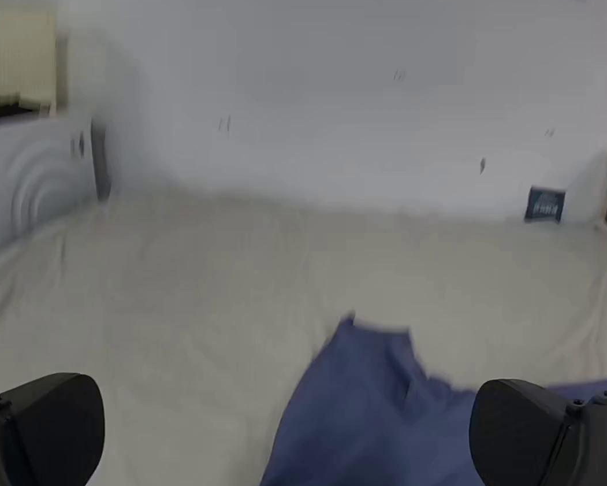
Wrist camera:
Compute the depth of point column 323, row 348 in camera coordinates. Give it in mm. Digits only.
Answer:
464
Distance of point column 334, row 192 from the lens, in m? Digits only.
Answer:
1.201
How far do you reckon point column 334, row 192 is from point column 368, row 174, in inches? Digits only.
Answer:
5.7
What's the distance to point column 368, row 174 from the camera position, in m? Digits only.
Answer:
1.153
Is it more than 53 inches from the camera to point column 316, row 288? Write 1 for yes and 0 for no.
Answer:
0
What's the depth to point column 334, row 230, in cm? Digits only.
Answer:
88.9
